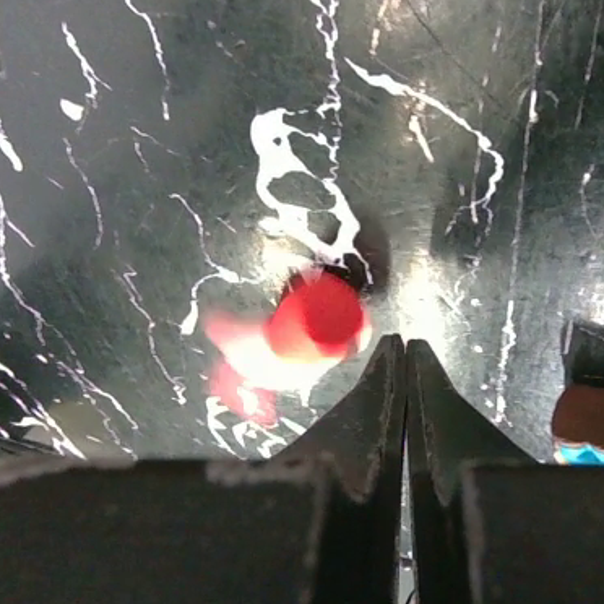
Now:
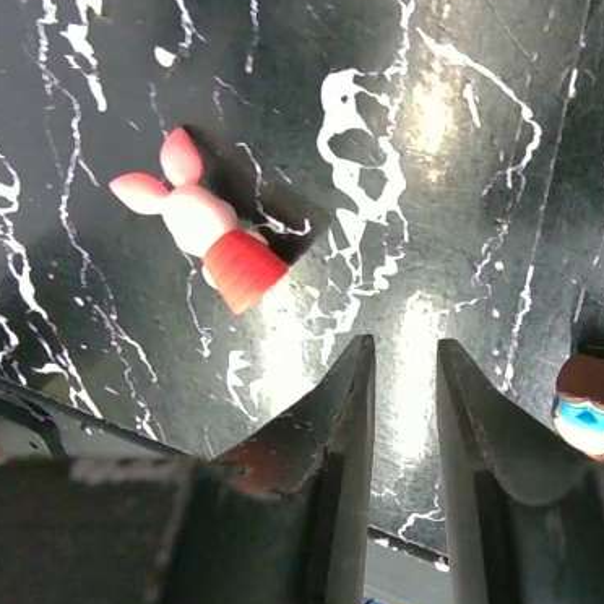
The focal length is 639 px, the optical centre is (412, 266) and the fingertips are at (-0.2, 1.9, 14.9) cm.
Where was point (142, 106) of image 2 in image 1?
[60, 162]
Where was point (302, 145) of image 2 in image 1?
[241, 192]
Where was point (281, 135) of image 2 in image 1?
[216, 183]
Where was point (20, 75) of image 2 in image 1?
out of view
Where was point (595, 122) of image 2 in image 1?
[563, 147]
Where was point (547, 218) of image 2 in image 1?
[522, 251]
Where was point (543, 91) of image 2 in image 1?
[499, 118]
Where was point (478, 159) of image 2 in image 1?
[436, 195]
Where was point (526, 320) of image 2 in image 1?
[513, 354]
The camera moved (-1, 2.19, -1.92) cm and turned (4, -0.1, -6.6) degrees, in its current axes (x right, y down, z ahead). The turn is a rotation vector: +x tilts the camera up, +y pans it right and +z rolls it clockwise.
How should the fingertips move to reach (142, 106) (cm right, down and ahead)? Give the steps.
Match in image 1: (60, 162)
Lens distortion: small
Corrected for the turn = (60, 162) rotated by (-4, 0.1, 6.6) degrees = (77, 168)
Shift in x = 77 − 142 = -65 px
Pixels from centre = 77 − 412 = -335 px
Depth = (focal length × move right − pixels from centre × move ahead) / shift = (639 × (-1) − (-335) × (-1.92)) / (-65) = (-639 − 643.2) / (-65) = -1282.2 / (-65) = 19.7 cm
Right of the camera = (x − centre x) × depth / focal length = (142 − 412) × 19.7 / 639 = -8.3 cm
Down from the camera = (y − centre y) × depth / focal length = (106 − 266) × 19.7 / 639 = -4.9 cm
From the fingertips = (right, down, depth) − fingertips = (-8.3, -4.9, 19.7) − (-0.2, 1.9, 14.9) = (-8.1, -6.8, 4.8) cm
Would the fingertips close on that exact spot? no
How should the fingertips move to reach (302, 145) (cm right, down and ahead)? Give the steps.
Match in image 1: (241, 192)
Lens distortion: small
Corrected for the turn = (241, 192) rotated by (-4, 0.1, 6.6) degrees = (250, 218)
Shift in y = 218 − 145 = 73 px
Pixels from centre = 218 − 266 = -48 px
Depth = (focal length × move down − pixels from centre × move ahead) / shift = (639 × 2.19 − (-48) × (-1.92)) / 73 = (1399.41 − 92.16) / 73 = 1307.25 / 73 = 17.9 cm
Right of the camera = (x − centre x) × depth / focal length = (302 − 412) × 17.9 / 639 = -3.1 cm
Down from the camera = (y − centre y) × depth / focal length = (145 − 266) × 17.9 / 639 = -3.4 cm
From the fingertips = (right, down, depth) − fingertips = (-3.1, -3.4, 17.9) − (-0.2, 1.9, 14.9) = (-2.9, -5.3, 3.0) cm
Would the fingertips close on that exact spot? no
